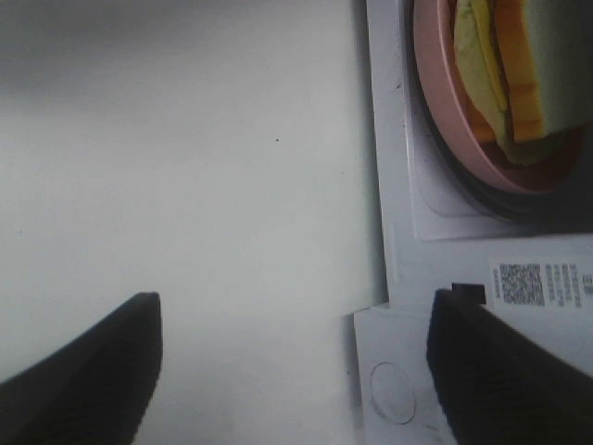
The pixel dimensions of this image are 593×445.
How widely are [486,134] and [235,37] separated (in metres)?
0.19

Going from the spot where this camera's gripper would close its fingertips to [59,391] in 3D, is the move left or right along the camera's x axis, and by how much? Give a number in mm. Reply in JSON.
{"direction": "left", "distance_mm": 37}

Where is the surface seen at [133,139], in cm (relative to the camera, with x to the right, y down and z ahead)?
(-8.9, -3.5, 25.4)

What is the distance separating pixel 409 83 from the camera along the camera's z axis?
31.9cm

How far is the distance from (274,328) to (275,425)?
2.25 inches

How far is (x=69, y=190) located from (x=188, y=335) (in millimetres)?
99

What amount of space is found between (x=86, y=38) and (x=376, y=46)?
0.19 metres

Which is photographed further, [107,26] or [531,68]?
[531,68]

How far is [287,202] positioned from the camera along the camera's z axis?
0.30 meters

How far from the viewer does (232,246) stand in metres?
0.28

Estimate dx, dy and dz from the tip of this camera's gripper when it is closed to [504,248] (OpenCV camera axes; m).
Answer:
(0.101, -0.010, 0.106)

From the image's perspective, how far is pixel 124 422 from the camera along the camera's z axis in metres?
0.10

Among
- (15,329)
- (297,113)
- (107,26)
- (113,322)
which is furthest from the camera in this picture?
(297,113)

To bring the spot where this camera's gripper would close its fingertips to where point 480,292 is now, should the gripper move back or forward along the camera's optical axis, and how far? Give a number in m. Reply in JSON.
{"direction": "forward", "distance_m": 0.116}

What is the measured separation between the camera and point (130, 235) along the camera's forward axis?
0.807 feet

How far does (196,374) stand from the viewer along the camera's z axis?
259 millimetres

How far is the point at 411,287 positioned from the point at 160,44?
203mm

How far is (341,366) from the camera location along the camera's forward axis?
0.32m

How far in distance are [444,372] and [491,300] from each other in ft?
0.44

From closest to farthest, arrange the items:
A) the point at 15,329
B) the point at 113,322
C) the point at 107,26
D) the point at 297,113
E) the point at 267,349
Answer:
the point at 113,322 → the point at 15,329 → the point at 107,26 → the point at 267,349 → the point at 297,113

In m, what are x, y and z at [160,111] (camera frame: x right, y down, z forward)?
(-0.077, -0.053, 0.264)

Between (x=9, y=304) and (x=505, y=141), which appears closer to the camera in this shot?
(x=9, y=304)

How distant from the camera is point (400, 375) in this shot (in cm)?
27.7

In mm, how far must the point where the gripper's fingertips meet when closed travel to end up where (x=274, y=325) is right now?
177

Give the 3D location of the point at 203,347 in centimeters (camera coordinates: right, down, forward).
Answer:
(-5.3, 8.1, 26.3)

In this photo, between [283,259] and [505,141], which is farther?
[505,141]

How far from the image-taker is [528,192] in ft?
1.06
